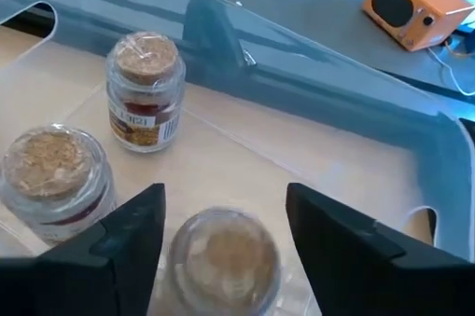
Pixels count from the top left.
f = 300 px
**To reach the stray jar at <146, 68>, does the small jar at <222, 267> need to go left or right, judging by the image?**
left

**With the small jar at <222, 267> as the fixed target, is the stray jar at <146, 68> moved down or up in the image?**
down

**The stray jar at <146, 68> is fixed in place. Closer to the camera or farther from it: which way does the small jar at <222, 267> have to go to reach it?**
farther

